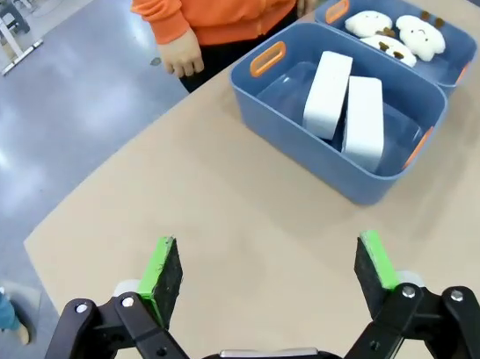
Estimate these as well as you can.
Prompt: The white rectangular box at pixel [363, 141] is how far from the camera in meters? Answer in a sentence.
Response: It's 0.382 meters away.

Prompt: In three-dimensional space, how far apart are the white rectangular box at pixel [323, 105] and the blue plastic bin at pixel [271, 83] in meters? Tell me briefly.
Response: Close to 0.152 meters.

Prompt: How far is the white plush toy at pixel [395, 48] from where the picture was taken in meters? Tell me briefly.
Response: Looks like 0.524 meters.

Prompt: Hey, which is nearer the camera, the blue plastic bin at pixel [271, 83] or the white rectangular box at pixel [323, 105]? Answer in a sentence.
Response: The nearer one is the white rectangular box.

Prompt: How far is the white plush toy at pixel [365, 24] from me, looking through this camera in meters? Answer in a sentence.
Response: It's 0.558 meters away.

